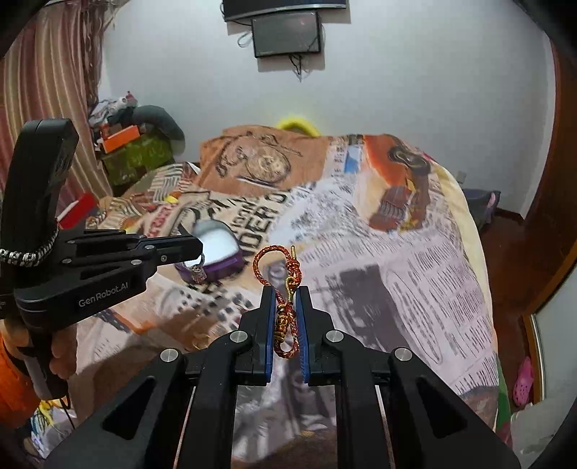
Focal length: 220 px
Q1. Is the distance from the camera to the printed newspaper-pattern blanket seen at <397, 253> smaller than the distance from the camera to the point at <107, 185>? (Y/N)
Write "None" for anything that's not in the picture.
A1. Y

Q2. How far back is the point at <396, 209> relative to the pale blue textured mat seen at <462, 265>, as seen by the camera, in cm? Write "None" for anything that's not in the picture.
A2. None

